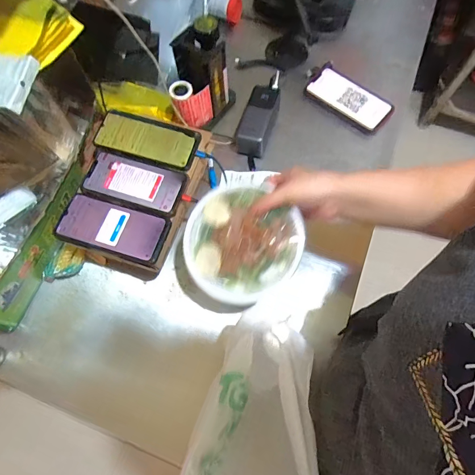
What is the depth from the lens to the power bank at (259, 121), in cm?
66.6
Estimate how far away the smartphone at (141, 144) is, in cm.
57.4
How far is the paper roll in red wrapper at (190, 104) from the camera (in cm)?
64.5
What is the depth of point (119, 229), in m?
0.514
